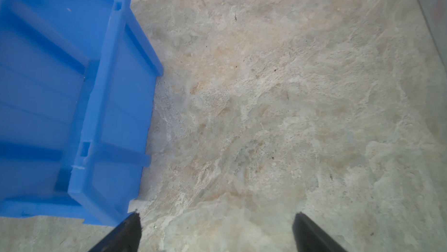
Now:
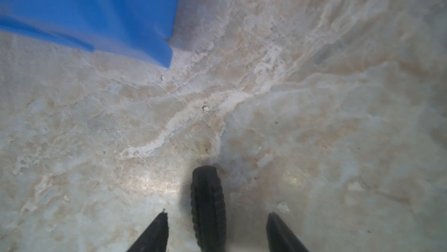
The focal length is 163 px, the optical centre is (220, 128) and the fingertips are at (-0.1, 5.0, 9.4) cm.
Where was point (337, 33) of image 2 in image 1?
[205, 184]
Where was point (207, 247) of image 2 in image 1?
out of view
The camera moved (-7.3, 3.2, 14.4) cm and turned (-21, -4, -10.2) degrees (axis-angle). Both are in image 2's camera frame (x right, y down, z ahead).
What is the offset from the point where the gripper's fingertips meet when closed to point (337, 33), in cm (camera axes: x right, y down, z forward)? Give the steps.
Same point in image 1: (205, 184)
Lens distortion: small
With the camera's turn undone = (205, 184) rotated by (21, 4, 10.2) degrees = (213, 120)
Shift in x = 213 - 337 = -124 px
Pixels from centre = 213 - 220 = -7 px
Depth = (focal length · move right - pixels from centre · move ahead) / shift = (163 · (-7.3) - (-7) · 14.4) / (-124) = (-1189.9 - (-100.8)) / (-124) = -1089.1 / (-124) = 8.8 cm
Right of the camera ≈ 6.3 cm
Down from the camera ≈ -4.8 cm
Offset = (right, down, depth) - fingertips = (6.3, -4.8, 8.8) - (-0.1, 5.0, 9.4) = (6.4, -9.8, -0.6) cm
If I closed now, would that point be between the fingertips? no
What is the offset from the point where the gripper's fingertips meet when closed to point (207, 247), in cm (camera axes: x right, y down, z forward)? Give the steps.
Same point in image 1: out of view, so can't triangulate
Estimated depth ≈ 9.6 cm
Right of the camera ≈ -0.8 cm
Down from the camera ≈ 6.6 cm
Offset = (right, down, depth) - fingertips = (-0.8, 6.6, 9.6) - (-0.1, 5.0, 9.4) = (-0.7, 1.6, 0.2) cm
If I closed now, would that point be between the fingertips? maybe
